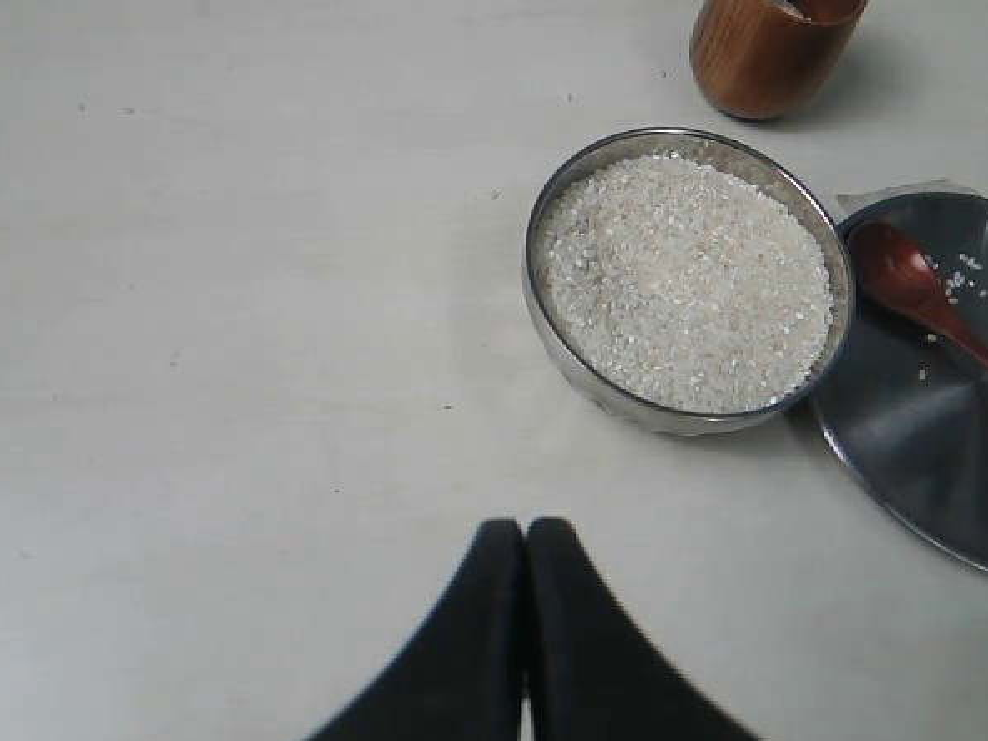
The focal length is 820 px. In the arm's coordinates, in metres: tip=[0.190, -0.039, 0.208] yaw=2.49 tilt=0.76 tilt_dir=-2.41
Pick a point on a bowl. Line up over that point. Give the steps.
Bowl: at (559, 357)
Where the gripper would land: (415, 657)
Error right in the image ≈ 0.048 m
Error up in the image ≈ 0.111 m
Image right, in the arm's axes = (cos(yaw), sin(yaw)) = (cos(2.49), sin(2.49)) = (-0.795, 0.606)
Image up, in the arm's axes = (-sin(yaw), cos(yaw)) = (-0.606, -0.795)
Move = error right × image right + error up × image up = 0.048 × (-0.795, 0.606) + 0.111 × (-0.606, -0.795) = (-0.105, -0.059) m
New position = tip + move = (0.190, -0.039) + (-0.105, -0.059) = (0.085, -0.098) m
Distance to move = √((-0.105)² + (-0.059)²) = 0.120 m
Already lined up (within 0.02 m)? 0.120 ≥ 0.02, so no
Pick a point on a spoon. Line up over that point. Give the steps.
Spoon: at (938, 316)
Where the gripper would land: (415, 657)
Error right in the image ≈ 0.242 m
Error up in the image ≈ 0.157 m
Image right, in the arm's axes = (cos(yaw), sin(yaw)) = (cos(2.49), sin(2.49)) = (-0.795, 0.606)
Image up, in the arm's axes = (-sin(yaw), cos(yaw)) = (-0.606, -0.795)
Move = error right × image right + error up × image up = 0.242 × (-0.795, 0.606) + 0.157 × (-0.606, -0.795) = (-0.288, 0.022) m
New position = tip + move = (0.190, -0.039) + (-0.288, 0.022) = (-0.098, -0.017) m
Distance to move = √((-0.288)² + 0.022²) = 0.289 m
Already lined up (within 0.02 m)? 0.289 ≥ 0.02, so no
